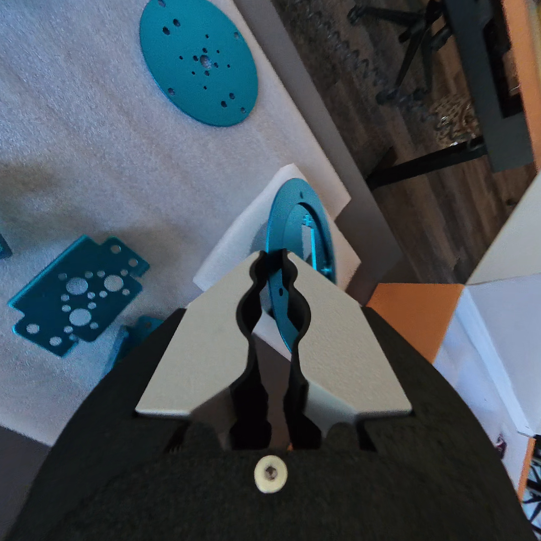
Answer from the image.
The z-distance from the camera to the surface at (19, 472) is 14.0 centimetres.
From the camera's viewpoint, the closer of the surface at (80, 192) and the surface at (419, 204) is the surface at (80, 192).
The distance of the surface at (19, 472) from the surface at (237, 84) is about 26.8 centimetres.
The surface at (237, 84) sits 20.6 centimetres from the camera.
The depth at the surface at (354, 215) is 28.5 centimetres.
The picture puts the surface at (483, 134) at a depth of 75.7 centimetres.
